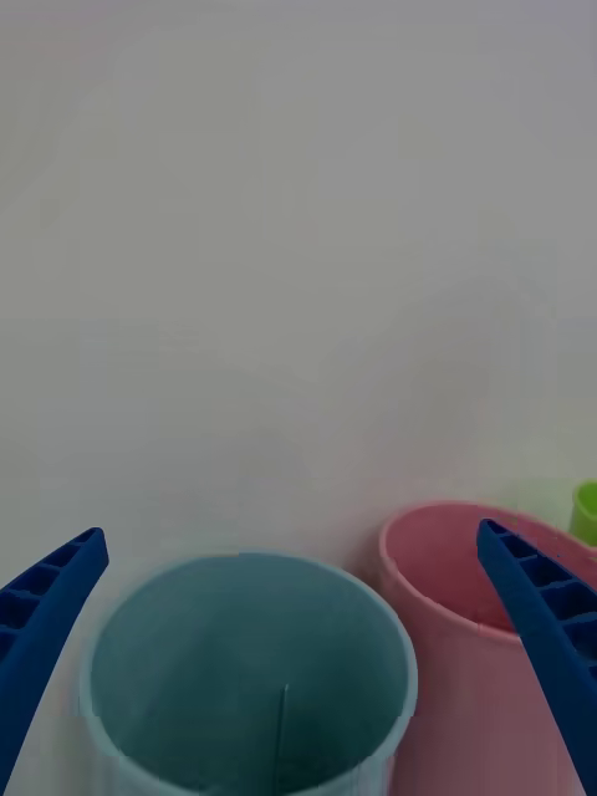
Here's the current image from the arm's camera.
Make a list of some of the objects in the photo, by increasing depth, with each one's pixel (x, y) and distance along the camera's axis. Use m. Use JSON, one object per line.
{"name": "pink plastic cup", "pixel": [483, 724], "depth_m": 0.296}
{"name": "teal plastic cup", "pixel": [245, 674], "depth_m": 0.337}

